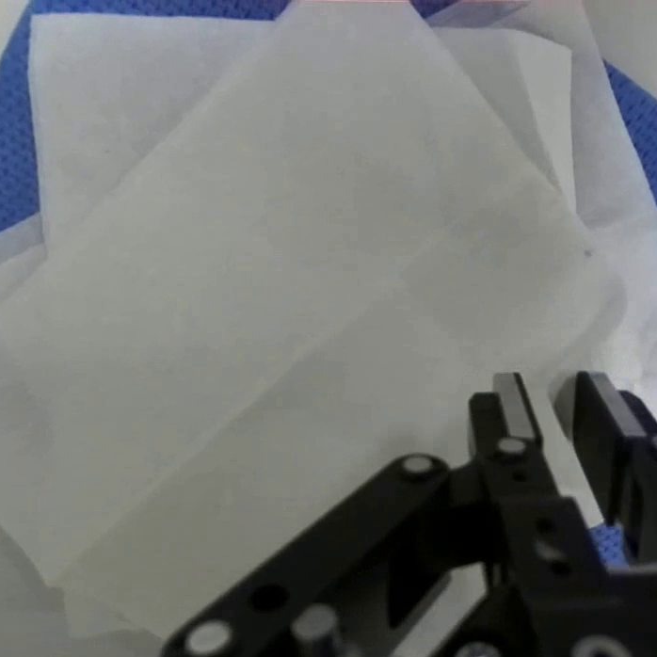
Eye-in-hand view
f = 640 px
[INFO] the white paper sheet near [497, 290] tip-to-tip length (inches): 8
